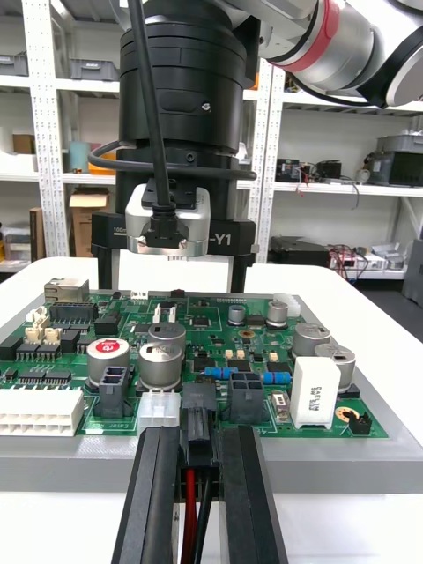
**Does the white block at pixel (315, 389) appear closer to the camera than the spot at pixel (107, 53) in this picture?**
yes

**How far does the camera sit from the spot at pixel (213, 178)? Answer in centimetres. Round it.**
about 22 centimetres

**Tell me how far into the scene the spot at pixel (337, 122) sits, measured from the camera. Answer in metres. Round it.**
about 2.98 metres

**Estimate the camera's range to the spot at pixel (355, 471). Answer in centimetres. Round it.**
about 12 centimetres

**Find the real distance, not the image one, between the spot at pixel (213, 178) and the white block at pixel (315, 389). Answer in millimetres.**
about 140 millimetres

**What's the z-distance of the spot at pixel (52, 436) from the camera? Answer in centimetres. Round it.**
about 13 centimetres

